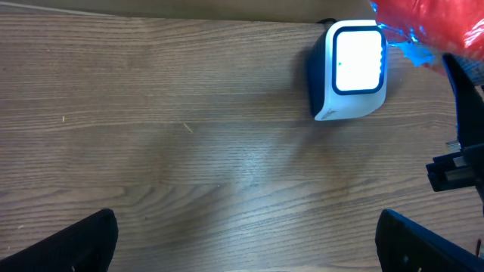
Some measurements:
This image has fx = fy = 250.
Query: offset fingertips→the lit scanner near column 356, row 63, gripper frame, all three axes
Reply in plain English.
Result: About 14.8 cm to the right, 1.8 cm up and 25.8 cm forward.
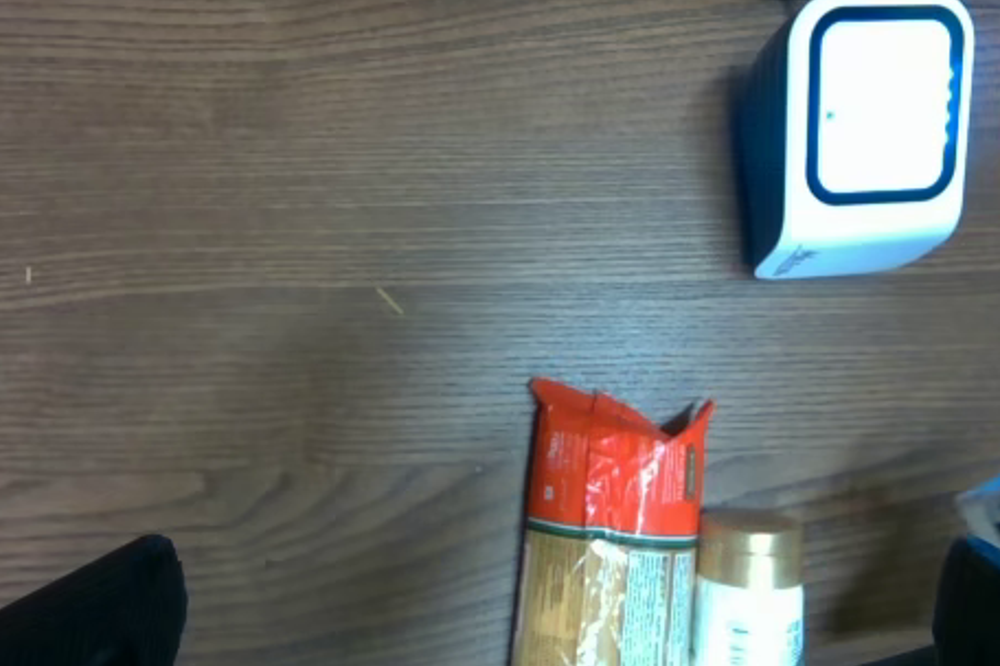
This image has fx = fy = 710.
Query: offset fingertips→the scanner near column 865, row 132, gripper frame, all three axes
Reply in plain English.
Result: About 14.3 cm to the right, 1.1 cm up and 25.5 cm forward.
